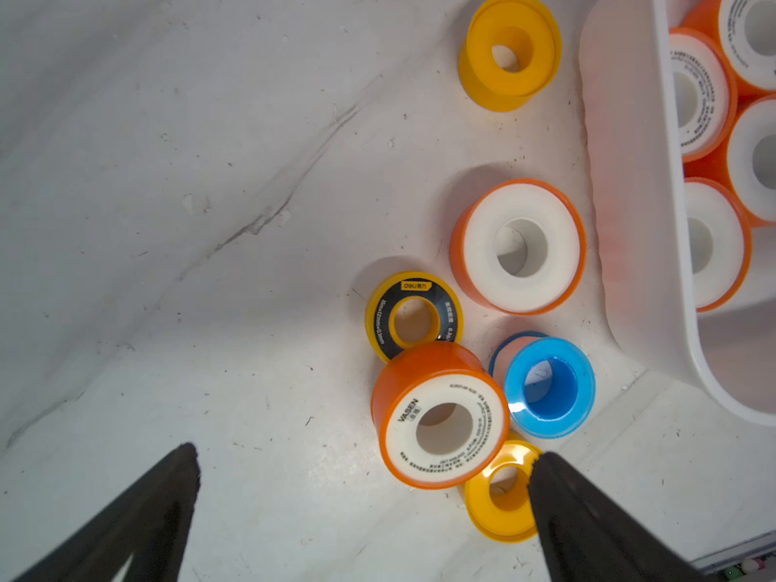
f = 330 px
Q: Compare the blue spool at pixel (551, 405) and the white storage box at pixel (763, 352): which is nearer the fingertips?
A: the blue spool
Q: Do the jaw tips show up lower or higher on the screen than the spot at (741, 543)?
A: higher
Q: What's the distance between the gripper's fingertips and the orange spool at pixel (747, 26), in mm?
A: around 317mm
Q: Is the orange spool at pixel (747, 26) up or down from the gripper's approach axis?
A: up
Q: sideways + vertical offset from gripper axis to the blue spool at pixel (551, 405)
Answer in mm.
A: right 106mm; down 63mm
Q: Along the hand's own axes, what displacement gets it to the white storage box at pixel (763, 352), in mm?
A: right 253mm; down 46mm; forward 110mm
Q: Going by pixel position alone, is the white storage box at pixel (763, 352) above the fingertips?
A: yes
